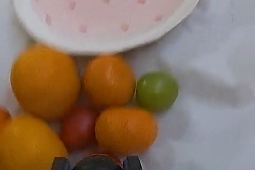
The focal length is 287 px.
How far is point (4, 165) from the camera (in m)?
0.197
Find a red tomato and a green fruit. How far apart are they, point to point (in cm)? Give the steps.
Red tomato: pixel (79, 128), depth ≈ 22.1 cm
Green fruit: pixel (157, 91), depth ≈ 21.4 cm
Offset in the image plane ≈ 6.6 cm
Depth offset = 22.1 − 21.4 = 0.7 cm
Total distance = √(offset in the image plane² + depth offset²) = √(6.6² + 0.7²) = 6.6 cm
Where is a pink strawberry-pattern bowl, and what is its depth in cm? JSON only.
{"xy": [108, 0], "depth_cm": 28.4}
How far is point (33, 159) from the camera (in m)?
0.193
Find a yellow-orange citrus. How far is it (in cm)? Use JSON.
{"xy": [27, 151], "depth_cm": 19.3}
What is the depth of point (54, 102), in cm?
22.0
